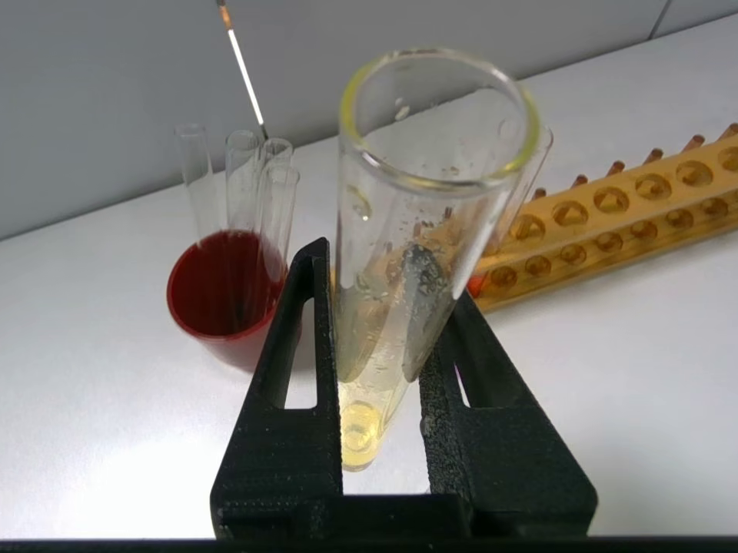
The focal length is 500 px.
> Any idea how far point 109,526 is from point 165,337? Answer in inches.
Approximately 5.7 inches.
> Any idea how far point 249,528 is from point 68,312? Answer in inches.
Approximately 17.0 inches.
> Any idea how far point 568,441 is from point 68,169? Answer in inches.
Approximately 18.2 inches.
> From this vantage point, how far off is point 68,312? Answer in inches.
Estimated at 16.5 inches.
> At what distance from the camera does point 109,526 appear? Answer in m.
It's roughly 0.340 metres from the lens.
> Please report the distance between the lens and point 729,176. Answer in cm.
Its depth is about 34.3 centimetres.
